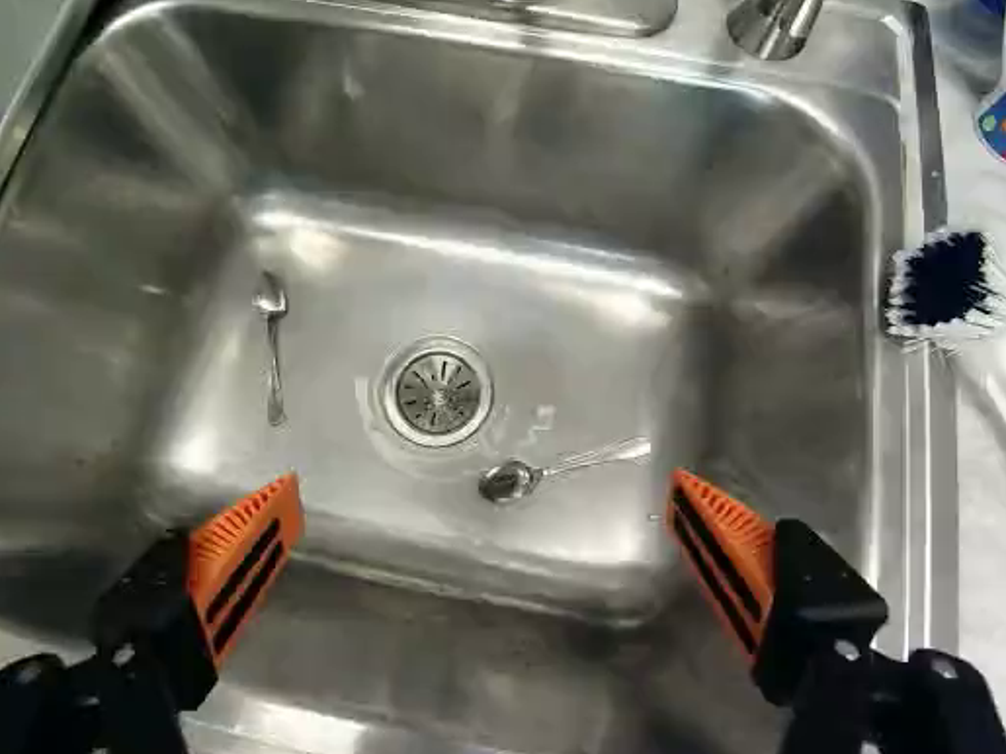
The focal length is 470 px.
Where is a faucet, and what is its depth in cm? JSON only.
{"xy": [772, 20], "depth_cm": 29.6}
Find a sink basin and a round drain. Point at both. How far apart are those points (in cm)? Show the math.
Sink basin: at (629, 239), depth ~ 45.9 cm
Round drain: at (438, 387), depth ~ 47.9 cm
Difference in the image plane ~ 24.0 cm
Depth difference = 47.9 - 45.9 = 2.0 cm
Distance = sqrt(difference in the image plane**2 + depth difference**2) = sqrt(24.0**2 + 2.0**2) = 24.1 cm
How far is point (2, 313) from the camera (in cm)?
30.3
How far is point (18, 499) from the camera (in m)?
0.322
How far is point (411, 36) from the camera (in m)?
0.321
